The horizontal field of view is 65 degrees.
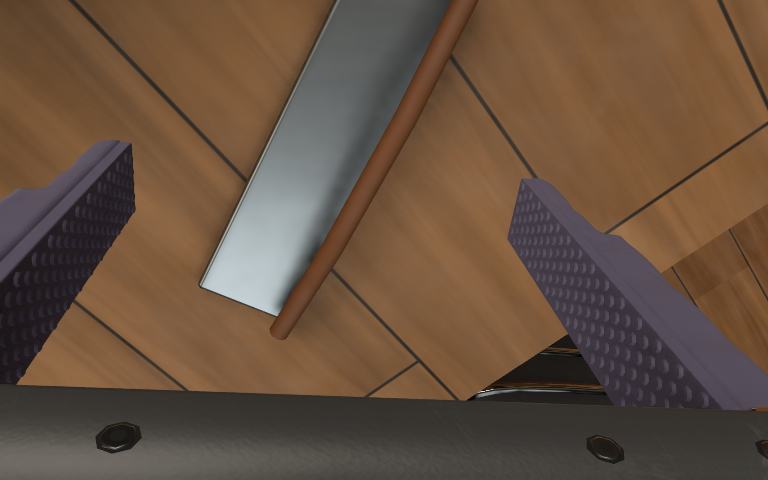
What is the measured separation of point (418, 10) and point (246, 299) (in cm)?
19.1

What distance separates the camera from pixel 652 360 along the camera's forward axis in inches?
4.99

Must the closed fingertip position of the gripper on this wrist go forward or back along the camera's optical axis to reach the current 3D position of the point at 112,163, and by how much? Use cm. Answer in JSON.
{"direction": "back", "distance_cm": 3.3}

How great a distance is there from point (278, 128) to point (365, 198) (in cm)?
6.1

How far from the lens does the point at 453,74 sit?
0.326m

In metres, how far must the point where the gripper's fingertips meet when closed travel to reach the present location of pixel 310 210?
0.138

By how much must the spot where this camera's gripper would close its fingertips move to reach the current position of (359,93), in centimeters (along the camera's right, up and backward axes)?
(0.5, 6.1, -11.0)

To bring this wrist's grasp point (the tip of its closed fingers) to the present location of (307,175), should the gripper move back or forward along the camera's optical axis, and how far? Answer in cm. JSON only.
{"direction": "forward", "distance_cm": 12.7}

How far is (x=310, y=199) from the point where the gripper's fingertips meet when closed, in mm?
136

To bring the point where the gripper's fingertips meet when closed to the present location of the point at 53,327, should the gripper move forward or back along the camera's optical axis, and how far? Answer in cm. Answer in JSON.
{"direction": "back", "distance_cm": 6.9}

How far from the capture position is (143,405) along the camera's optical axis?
7.3 centimetres

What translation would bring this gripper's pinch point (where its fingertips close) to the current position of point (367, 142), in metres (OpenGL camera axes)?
(0.009, 0.037, -0.122)

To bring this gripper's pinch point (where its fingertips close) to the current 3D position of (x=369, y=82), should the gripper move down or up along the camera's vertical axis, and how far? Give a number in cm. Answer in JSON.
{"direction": "up", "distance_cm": 6.6}

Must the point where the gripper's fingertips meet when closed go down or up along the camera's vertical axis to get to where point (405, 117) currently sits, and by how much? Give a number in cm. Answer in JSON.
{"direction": "up", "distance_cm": 4.3}

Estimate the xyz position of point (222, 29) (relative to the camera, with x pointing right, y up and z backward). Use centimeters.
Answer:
(-8.1, 10.6, -30.5)

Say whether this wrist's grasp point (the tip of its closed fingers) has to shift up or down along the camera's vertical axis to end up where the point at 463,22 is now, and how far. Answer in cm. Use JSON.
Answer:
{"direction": "up", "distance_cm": 8.7}

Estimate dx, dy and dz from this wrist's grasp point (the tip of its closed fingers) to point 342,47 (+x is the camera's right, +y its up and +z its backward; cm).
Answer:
(-0.3, 8.1, -9.9)

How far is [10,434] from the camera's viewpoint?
67mm

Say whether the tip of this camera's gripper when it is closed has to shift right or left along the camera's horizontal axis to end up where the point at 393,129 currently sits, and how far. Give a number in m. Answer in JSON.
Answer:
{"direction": "right", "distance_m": 0.022}
